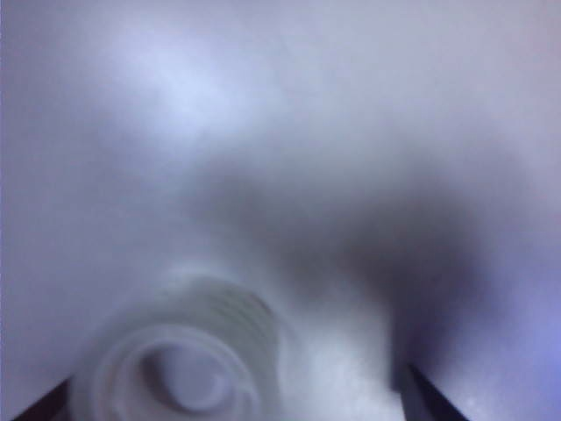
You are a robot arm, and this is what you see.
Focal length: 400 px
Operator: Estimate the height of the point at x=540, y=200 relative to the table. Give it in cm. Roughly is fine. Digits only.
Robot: 0
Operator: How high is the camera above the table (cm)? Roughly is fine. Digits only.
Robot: 10
